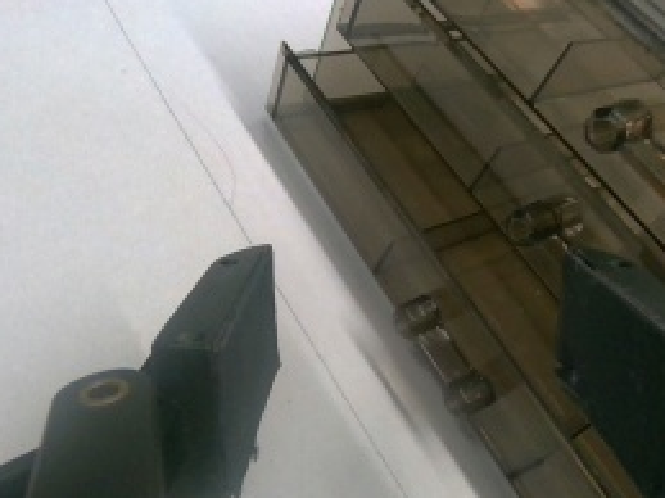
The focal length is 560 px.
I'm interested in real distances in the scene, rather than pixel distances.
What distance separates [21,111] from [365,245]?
0.119 meters

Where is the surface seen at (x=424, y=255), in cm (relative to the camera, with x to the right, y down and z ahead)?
(2.7, 0.2, 16.0)

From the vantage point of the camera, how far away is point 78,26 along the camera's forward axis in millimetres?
217

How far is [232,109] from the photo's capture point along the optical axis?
21.4 cm

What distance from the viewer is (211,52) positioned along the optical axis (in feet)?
0.755

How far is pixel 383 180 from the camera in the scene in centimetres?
17.0

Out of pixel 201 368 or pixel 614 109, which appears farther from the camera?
pixel 614 109

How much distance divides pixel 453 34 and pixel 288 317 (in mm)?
93

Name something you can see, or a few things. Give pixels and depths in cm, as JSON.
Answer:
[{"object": "bottom drawer", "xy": [391, 168], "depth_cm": 18.8}, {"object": "box carry handles", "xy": [658, 168], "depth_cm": 11.1}]

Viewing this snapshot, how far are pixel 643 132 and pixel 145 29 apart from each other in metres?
0.191

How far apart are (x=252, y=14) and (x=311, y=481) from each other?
201 millimetres

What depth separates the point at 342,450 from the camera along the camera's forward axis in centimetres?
14.8

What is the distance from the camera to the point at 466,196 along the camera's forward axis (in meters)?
0.177

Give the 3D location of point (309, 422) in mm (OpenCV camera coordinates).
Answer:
(-6, 47, 150)

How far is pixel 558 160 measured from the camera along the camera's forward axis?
135mm

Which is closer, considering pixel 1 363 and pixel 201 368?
pixel 201 368

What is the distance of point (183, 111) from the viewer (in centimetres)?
20.6

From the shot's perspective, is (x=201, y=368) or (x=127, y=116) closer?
(x=201, y=368)
